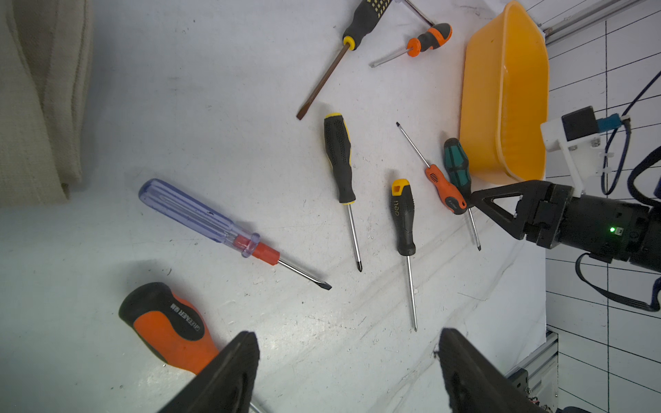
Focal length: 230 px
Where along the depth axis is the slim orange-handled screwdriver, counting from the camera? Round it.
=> 13 in
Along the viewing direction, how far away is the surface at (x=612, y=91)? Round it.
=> 20 in
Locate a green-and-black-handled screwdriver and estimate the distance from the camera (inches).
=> (x=455, y=165), 13 in
